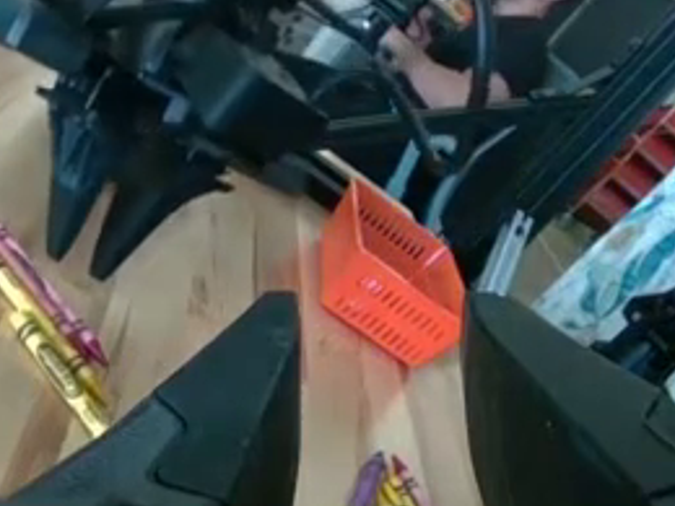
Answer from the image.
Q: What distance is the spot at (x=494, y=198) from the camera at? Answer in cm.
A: Approx. 80.9 cm
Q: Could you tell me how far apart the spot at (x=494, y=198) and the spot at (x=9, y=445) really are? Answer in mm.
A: Approx. 574 mm
